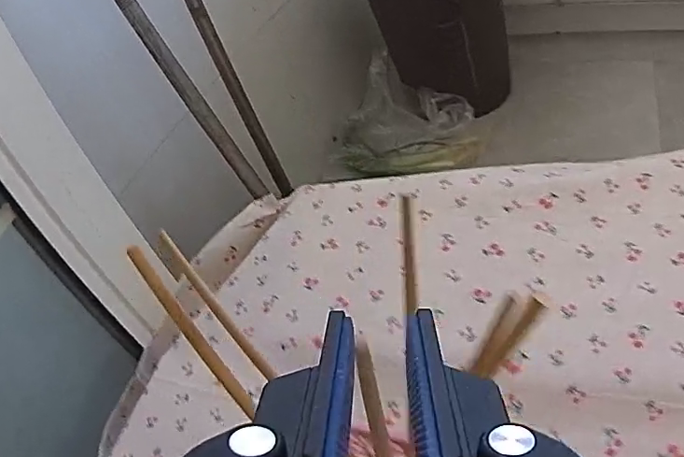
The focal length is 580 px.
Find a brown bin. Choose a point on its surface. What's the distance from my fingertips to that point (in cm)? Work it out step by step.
Where the fingertips would meet: at (383, 348), depth: about 12.9 cm
Brown bin: at (442, 25), depth: about 89.8 cm
Forward = object depth - fingertip depth = 89.8 - 12.9 = 76.9 cm
Right of the fingertips: about 10.3 cm
Down from the fingertips: about -30.0 cm
Total distance = sqrt(forward^2 + right^2 + down^2) = sqrt(76.9^2 + 10.3^2 + (-30.0)^2) = 83.2 cm
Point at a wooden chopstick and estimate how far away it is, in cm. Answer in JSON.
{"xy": [188, 329], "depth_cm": 26.0}
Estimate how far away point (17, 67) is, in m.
0.37
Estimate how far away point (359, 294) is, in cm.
46.0
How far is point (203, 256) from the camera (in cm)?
57.1
